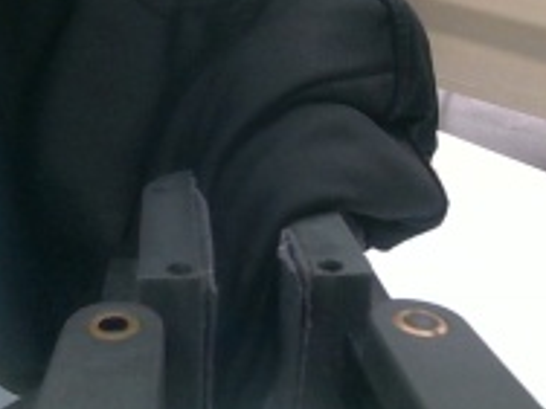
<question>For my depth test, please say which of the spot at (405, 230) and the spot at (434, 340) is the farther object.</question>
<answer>the spot at (405, 230)</answer>
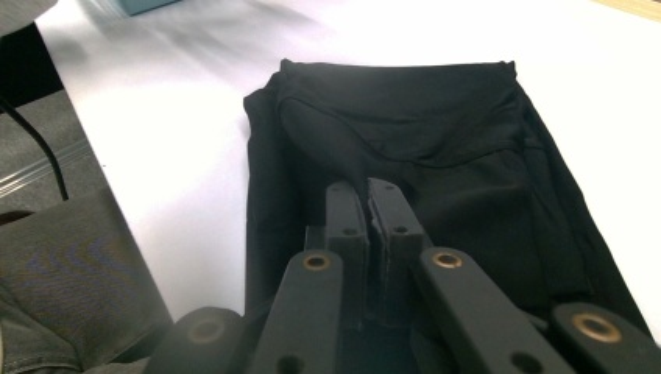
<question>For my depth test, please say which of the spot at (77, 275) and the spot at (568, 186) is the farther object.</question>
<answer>the spot at (77, 275)</answer>
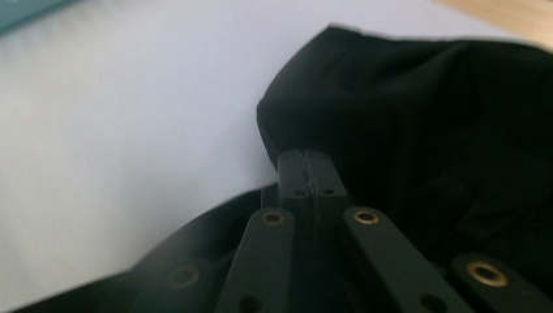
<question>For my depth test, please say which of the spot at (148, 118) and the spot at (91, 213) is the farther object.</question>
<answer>the spot at (148, 118)</answer>
